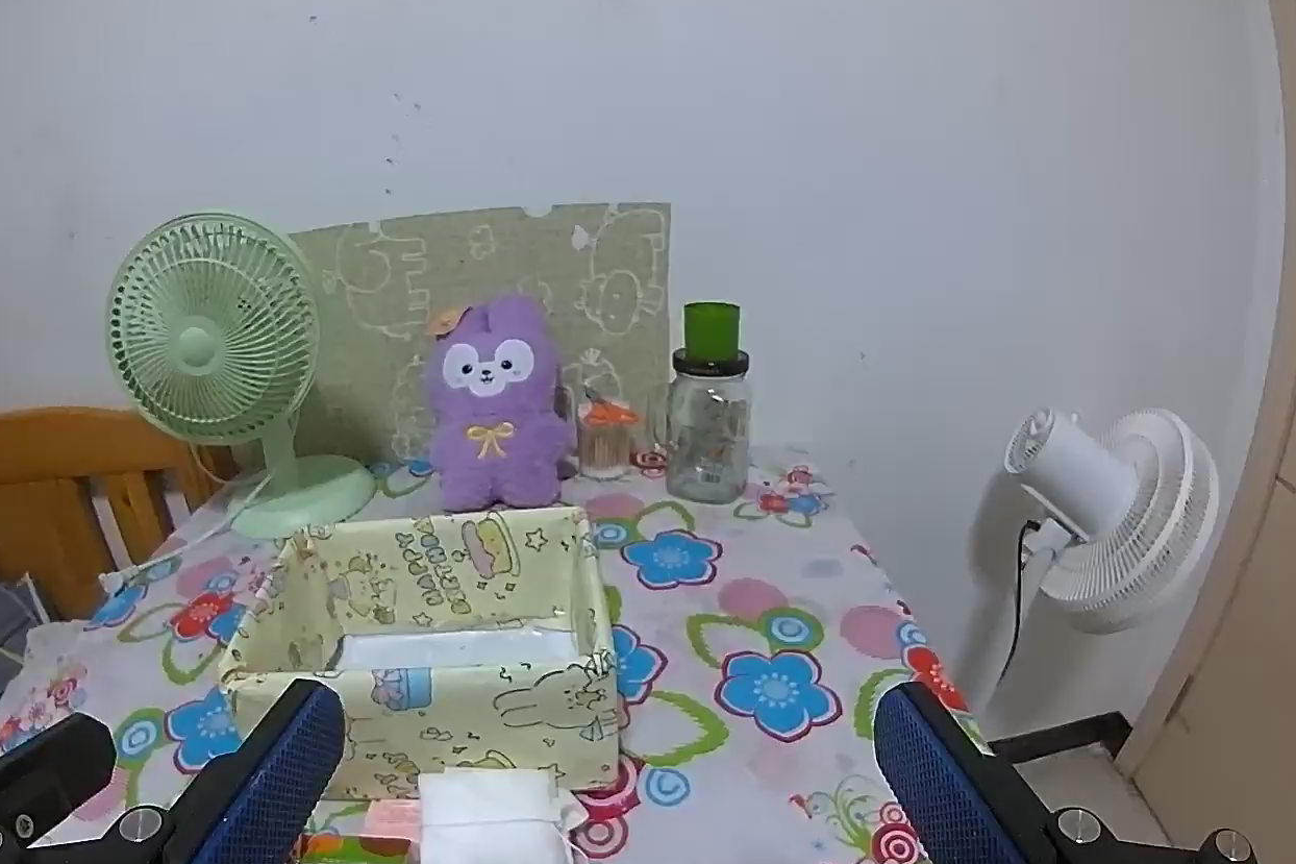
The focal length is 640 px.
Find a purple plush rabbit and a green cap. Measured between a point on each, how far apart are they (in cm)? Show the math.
Purple plush rabbit: pixel (494, 365), depth ≈ 61.2 cm
Green cap: pixel (707, 323), depth ≈ 55.8 cm
Offset in the image plane ≈ 20.3 cm
Depth offset = 61.2 - 55.8 = 5.4 cm
Straight-line distance = sqrt(offset in the image plane^2 + depth offset^2) = sqrt(20.3^2 + 5.4^2) = 21.0 cm
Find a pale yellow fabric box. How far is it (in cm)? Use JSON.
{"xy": [517, 568], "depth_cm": 41.6}
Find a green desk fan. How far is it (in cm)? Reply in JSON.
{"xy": [209, 299], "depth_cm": 43.8}
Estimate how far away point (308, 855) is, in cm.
24.8
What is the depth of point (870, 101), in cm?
56.7
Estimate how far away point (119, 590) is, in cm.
48.9
